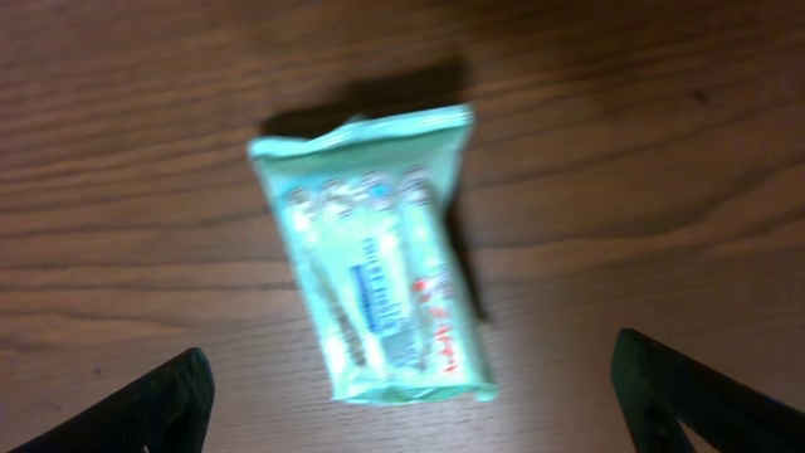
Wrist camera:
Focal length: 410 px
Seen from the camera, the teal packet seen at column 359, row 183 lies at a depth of 15 centimetres.
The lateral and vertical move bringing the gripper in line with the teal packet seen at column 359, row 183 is 1 centimetre to the left and 2 centimetres up.
